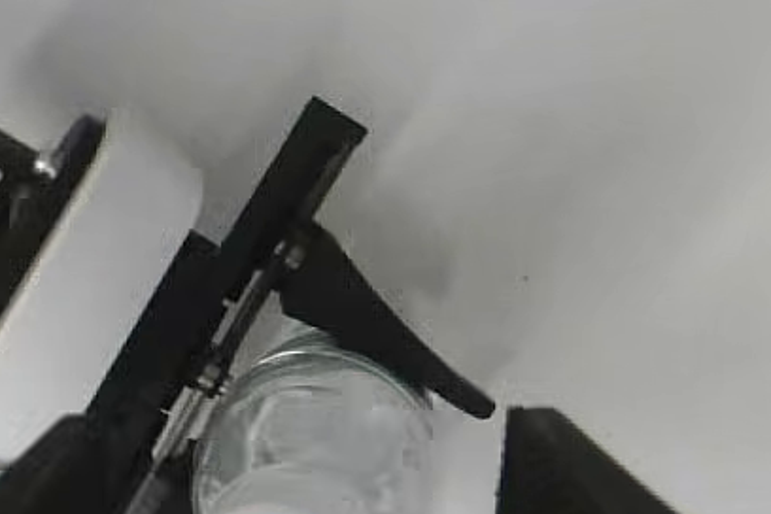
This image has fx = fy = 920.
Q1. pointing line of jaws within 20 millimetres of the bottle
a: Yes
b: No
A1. b: No

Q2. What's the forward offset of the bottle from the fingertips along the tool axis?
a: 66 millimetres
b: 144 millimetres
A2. a: 66 millimetres

